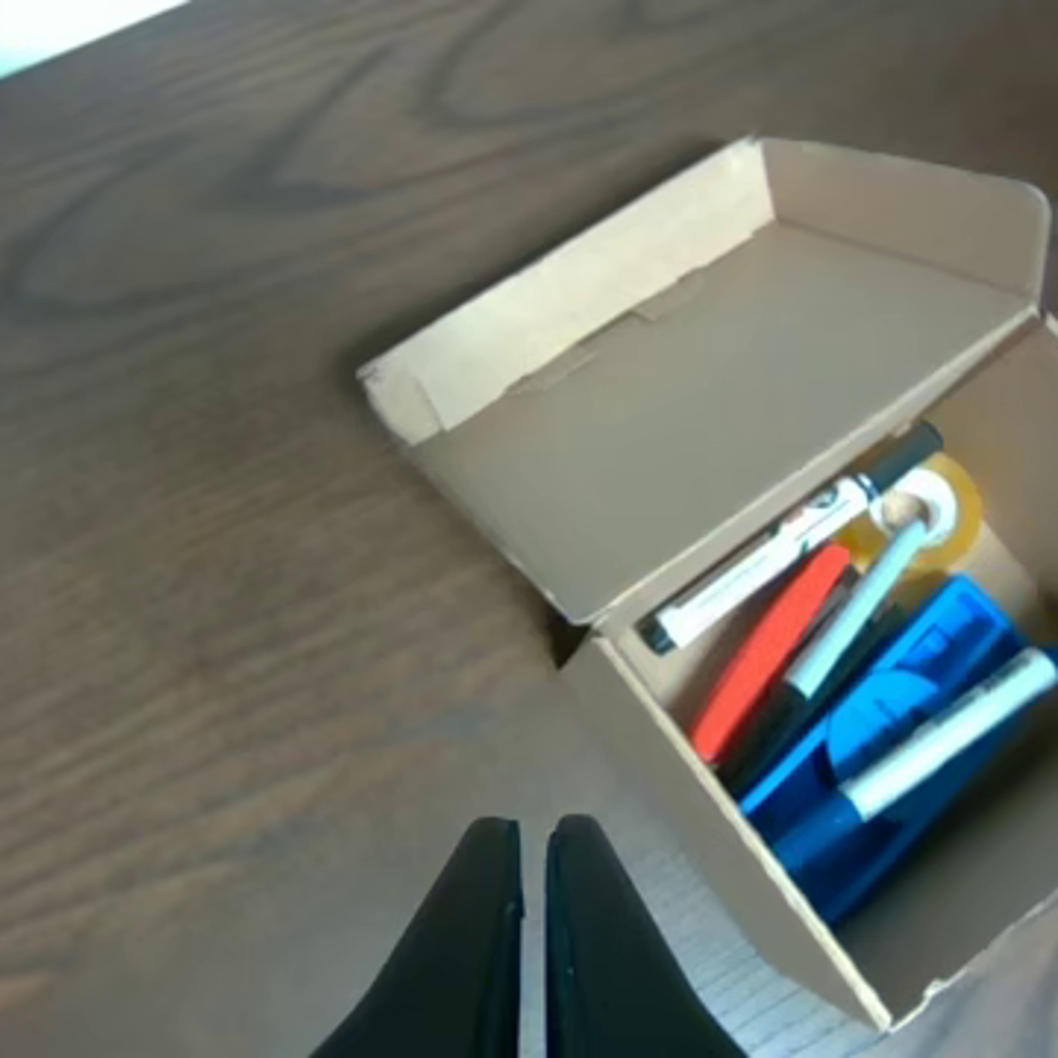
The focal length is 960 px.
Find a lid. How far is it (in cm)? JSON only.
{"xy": [700, 354], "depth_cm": 35.9}
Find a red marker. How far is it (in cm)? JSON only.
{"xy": [765, 650], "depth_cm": 35.7}
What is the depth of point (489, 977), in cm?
6.4
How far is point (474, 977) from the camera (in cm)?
6.3
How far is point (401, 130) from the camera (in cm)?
43.1
